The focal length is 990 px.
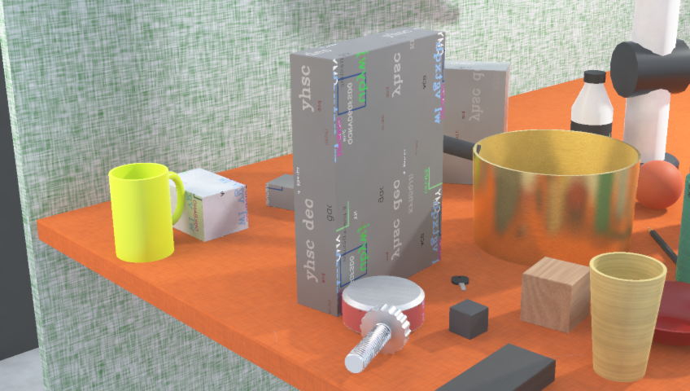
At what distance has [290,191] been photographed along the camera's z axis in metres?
1.348

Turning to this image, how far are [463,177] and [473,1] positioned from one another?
51.0 cm

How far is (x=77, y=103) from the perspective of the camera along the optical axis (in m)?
1.337

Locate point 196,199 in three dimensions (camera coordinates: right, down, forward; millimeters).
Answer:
(-186, 5, 1241)

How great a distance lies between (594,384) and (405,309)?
7.71 inches

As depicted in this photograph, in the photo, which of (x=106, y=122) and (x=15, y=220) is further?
(x=15, y=220)

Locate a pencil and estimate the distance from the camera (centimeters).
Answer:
(663, 245), 120.2 centimeters

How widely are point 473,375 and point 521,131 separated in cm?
49.9

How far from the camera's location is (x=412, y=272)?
1140 millimetres

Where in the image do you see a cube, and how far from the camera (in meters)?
[556,294], 0.996 meters

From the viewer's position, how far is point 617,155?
1.254 meters

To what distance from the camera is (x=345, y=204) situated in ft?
3.326

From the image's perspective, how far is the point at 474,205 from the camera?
1225 mm

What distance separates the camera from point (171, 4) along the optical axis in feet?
4.591

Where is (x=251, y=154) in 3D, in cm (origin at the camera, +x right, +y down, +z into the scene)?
(-14.8, -6.5, 156.1)

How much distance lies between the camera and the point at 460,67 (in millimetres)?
1413

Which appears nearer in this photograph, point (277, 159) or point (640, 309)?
point (640, 309)

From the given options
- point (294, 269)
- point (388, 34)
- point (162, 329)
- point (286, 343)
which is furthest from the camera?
point (162, 329)

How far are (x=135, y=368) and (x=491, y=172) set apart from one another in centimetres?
66.5

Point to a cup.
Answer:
(624, 313)

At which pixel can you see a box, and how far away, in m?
(366, 160), 1.028 m
